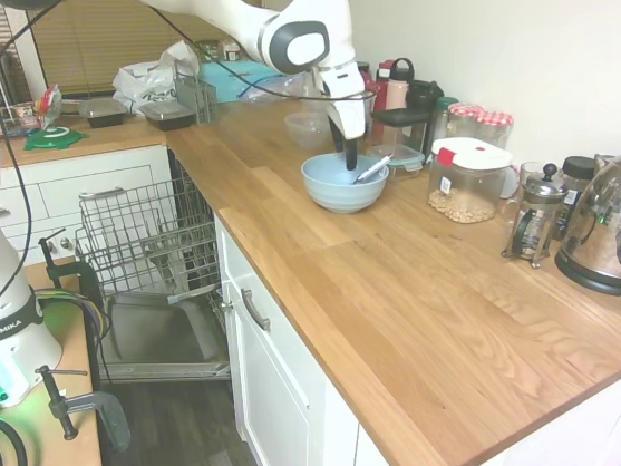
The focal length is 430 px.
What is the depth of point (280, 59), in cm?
72.1
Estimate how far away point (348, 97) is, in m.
0.779
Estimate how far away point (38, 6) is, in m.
0.502
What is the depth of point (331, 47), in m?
0.759
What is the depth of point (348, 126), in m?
0.791
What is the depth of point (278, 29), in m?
0.704
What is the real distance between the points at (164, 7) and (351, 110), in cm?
34.5
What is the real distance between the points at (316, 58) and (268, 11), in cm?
13.7
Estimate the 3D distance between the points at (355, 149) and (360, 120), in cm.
9.2
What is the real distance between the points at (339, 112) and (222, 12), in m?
0.265
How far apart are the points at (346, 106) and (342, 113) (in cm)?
1.3
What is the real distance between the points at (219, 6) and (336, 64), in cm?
22.4
